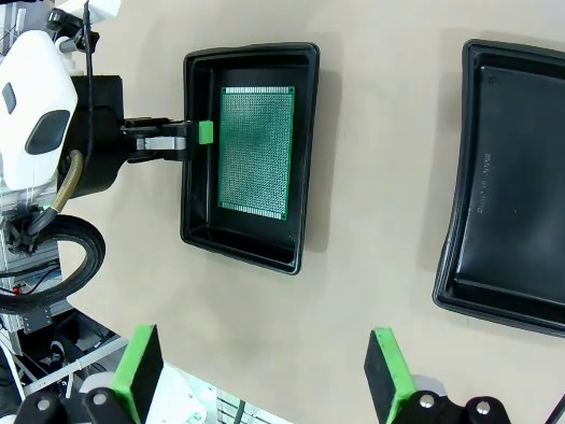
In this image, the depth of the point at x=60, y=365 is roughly 199.6 centimetres.
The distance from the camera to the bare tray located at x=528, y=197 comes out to 24.3 centimetres.
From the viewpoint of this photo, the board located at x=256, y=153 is 35.5 centimetres away.
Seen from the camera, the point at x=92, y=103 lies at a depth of 21.1 centimetres.
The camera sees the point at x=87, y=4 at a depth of 19.7 centimetres.
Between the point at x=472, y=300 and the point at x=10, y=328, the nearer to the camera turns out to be the point at x=472, y=300.
